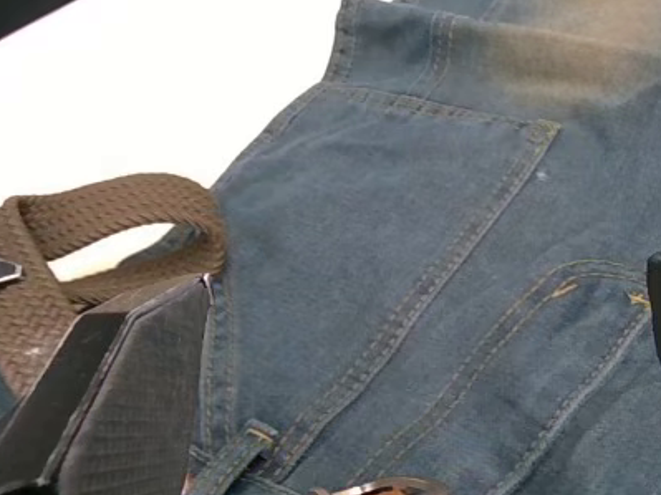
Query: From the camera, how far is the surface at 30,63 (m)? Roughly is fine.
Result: 0.58 m.
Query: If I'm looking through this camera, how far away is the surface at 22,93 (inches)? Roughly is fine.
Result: 21 in.
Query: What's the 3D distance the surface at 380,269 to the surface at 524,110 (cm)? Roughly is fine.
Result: 12 cm.
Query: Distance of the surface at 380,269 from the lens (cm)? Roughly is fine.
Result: 28 cm.
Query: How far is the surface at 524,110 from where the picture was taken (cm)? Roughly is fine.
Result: 33 cm.
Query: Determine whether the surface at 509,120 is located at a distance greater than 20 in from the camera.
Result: No.
